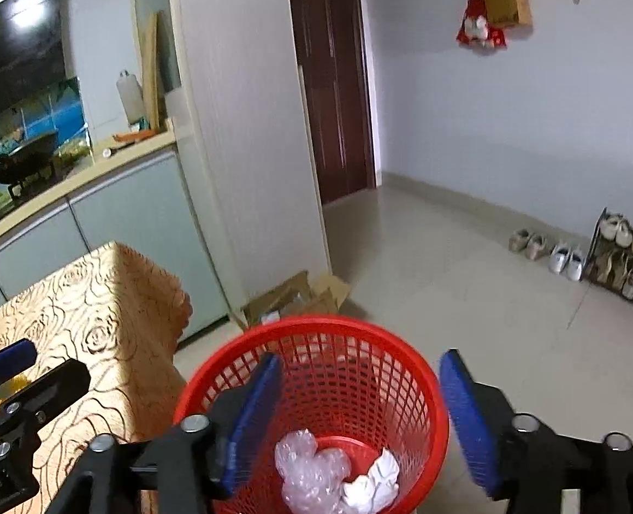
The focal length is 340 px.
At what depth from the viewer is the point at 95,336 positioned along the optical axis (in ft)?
1.056

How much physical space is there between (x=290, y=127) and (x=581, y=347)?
1.207m

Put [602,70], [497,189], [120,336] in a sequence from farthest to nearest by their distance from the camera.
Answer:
[497,189] > [602,70] > [120,336]

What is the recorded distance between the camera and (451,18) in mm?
1330

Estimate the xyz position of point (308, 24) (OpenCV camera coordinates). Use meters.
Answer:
(-0.092, -1.346, 1.612)

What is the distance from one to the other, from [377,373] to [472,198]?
5.817 ft

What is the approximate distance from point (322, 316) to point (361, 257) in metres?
1.318

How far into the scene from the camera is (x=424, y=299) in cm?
127.4

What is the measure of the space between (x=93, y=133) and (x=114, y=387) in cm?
140.3

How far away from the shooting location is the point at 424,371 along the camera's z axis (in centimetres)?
23.3

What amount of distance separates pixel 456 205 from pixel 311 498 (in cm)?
192.1

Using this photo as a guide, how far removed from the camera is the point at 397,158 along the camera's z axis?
7.080 ft

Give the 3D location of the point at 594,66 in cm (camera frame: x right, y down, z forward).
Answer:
(112.7, -85.1, 88.0)

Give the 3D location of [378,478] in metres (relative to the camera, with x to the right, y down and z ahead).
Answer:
(0.057, 0.229, 0.289)

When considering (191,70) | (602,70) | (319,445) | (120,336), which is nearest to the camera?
(120,336)

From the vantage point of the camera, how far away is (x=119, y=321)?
343mm

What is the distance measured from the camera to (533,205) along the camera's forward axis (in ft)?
4.831

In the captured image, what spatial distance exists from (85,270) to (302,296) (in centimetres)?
67.1

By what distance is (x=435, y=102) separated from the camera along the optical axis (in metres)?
1.701

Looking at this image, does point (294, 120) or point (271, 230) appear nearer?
point (294, 120)

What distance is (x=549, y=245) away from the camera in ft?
4.354

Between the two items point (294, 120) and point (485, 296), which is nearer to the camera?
point (294, 120)

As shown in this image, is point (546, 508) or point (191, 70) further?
point (191, 70)
